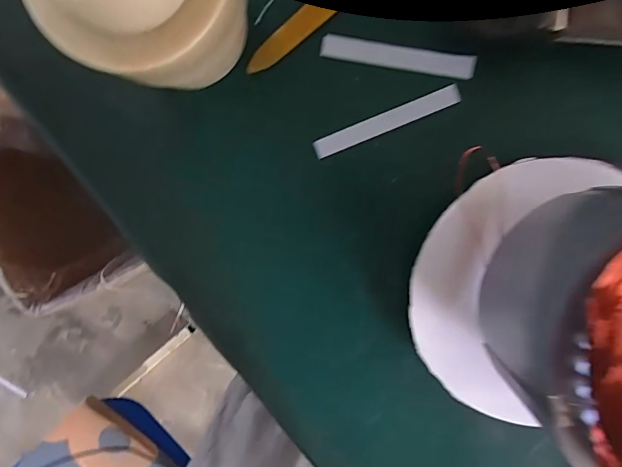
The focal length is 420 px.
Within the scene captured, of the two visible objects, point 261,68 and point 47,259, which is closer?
point 261,68

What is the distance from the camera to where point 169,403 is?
1168 mm

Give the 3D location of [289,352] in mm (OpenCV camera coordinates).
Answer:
(-17, 96, 341)

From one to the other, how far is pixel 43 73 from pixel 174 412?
1066 mm

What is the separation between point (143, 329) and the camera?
3.691ft

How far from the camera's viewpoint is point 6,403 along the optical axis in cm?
120.3

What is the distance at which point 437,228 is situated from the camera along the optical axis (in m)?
0.302

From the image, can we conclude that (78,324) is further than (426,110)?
Yes

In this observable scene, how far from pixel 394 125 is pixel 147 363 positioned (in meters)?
1.045

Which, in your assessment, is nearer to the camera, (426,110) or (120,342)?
(426,110)

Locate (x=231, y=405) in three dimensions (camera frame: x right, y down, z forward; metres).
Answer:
(-0.111, 0.240, 0.590)

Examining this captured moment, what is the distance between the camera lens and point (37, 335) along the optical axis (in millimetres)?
1164

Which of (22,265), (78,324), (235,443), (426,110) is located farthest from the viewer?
(78,324)

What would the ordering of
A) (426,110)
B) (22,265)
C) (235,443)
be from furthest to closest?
(22,265) → (235,443) → (426,110)

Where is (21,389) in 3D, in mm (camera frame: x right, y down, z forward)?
(-814, 438, 1185)

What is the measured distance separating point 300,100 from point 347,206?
0.088 metres

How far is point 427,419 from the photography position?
0.338 meters

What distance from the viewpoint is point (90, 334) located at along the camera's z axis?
1171mm

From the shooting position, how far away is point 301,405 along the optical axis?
342 mm

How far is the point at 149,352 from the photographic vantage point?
1132 millimetres

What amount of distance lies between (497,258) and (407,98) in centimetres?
13.4

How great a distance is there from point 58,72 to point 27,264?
50.2 centimetres

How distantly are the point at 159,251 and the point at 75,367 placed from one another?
1063 millimetres
